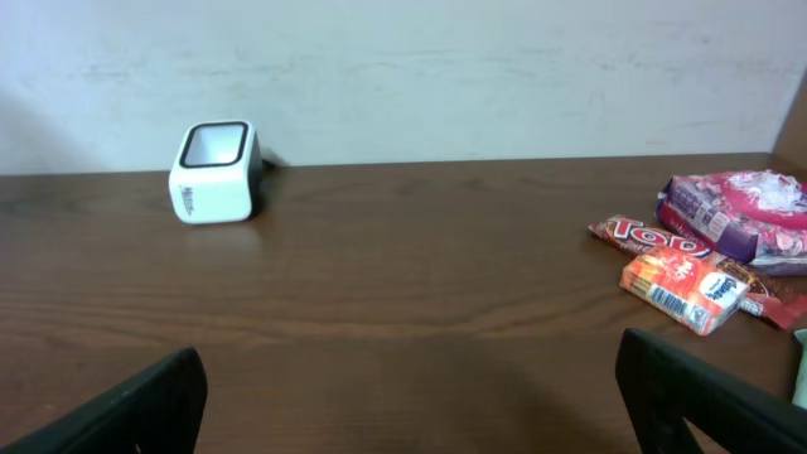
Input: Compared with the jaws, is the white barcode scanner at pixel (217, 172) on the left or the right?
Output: Left.
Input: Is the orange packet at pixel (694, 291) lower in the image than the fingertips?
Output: No.
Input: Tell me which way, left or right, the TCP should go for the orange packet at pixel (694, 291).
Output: Right.
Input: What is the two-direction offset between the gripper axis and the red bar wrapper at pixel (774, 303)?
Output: Right: 29.7 centimeters, down: 11.9 centimeters.
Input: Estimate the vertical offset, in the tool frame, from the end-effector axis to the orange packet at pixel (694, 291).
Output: Down: 10.9 centimeters.
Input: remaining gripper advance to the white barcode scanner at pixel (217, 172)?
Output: Roughly 35.3 centimeters.
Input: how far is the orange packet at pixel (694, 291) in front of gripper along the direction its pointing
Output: Roughly 19.8 centimeters.
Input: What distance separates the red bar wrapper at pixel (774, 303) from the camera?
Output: Roughly 32.2 centimeters.
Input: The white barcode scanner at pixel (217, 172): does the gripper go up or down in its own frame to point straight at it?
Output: Down.
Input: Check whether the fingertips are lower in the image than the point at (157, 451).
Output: No.
